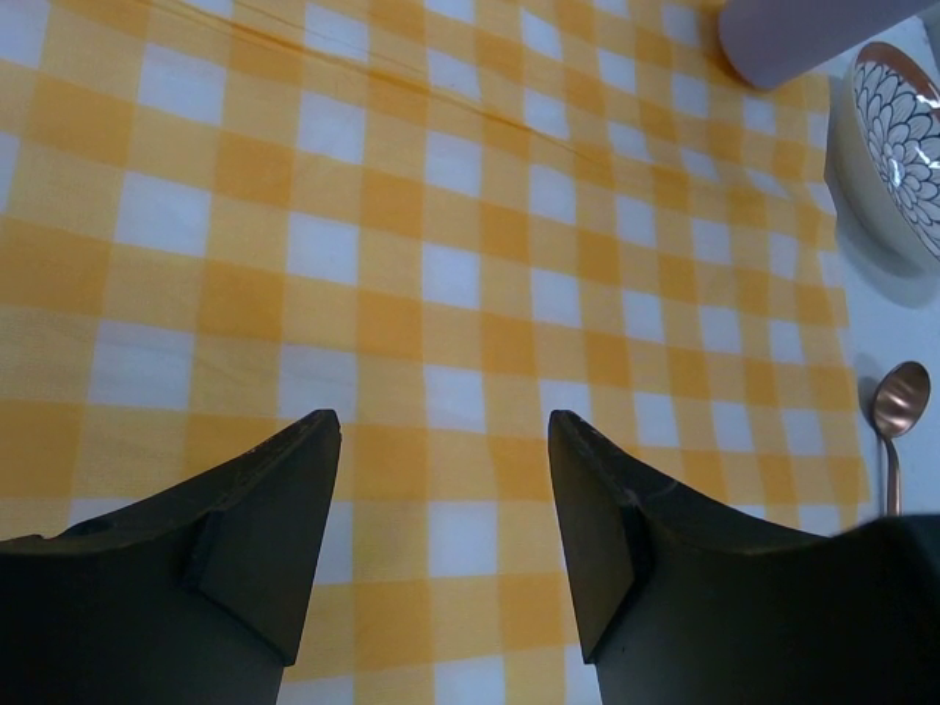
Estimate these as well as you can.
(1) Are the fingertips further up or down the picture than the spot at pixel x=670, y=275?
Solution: In the picture, the fingertips appear further down.
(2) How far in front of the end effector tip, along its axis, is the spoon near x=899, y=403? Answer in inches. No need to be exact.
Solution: 5 inches from the fingertips.
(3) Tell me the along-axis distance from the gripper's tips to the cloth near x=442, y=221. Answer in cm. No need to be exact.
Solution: Around 11 centimeters forward.
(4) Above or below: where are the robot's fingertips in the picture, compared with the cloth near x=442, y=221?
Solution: In the picture, the robot's fingertips are below the cloth near x=442, y=221.
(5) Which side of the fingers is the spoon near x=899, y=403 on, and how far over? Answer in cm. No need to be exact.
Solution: Maybe 28 centimeters to the right.
